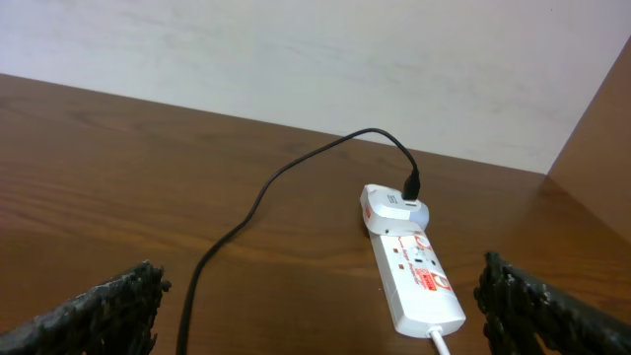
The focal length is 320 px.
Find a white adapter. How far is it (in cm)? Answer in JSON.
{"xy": [426, 310], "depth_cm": 27.4}
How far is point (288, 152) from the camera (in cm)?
52.0
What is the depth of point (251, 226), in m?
0.36
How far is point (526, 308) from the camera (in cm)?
7.5
